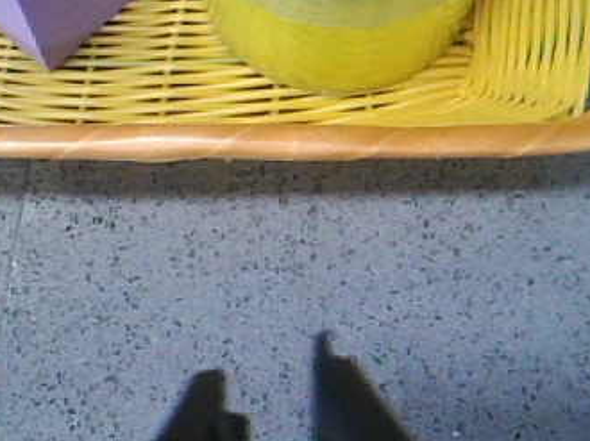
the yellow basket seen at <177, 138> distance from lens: 26.2 centimeters
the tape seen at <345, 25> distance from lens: 28.9 centimeters
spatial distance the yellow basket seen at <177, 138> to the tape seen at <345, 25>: 7.1 centimeters
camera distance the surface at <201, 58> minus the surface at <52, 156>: 7.6 centimeters
